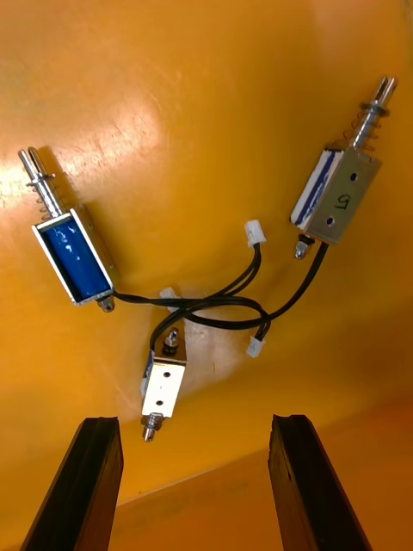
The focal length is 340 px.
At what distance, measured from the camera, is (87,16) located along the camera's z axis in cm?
9.9

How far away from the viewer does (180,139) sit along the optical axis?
11.4 centimetres

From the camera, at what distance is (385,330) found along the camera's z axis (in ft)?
0.49

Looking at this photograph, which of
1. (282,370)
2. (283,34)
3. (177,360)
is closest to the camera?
(283,34)

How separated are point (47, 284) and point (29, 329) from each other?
22 millimetres

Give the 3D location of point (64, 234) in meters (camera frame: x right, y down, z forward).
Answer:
(-0.043, -0.010, 0.109)

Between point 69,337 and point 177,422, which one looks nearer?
point 69,337

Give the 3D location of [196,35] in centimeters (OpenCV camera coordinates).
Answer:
(-0.1, -7.1, 10.3)

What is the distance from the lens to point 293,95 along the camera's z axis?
111mm

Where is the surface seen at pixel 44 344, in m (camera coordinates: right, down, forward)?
(-0.064, 0.032, 0.140)

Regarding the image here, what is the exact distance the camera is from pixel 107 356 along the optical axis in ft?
0.47

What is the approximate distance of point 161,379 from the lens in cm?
13.3

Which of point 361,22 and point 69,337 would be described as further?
point 69,337

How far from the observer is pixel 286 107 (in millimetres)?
112

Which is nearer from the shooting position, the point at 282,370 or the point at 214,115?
the point at 214,115

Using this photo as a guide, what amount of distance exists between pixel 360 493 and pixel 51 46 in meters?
0.20

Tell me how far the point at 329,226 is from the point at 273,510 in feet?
0.42

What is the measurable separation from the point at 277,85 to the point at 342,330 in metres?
0.10

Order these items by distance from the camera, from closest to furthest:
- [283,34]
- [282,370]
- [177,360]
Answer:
1. [283,34]
2. [177,360]
3. [282,370]

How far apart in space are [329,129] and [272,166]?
0.074ft

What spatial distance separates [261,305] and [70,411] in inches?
3.91

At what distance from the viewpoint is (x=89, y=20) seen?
10.0cm

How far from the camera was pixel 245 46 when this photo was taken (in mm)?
105
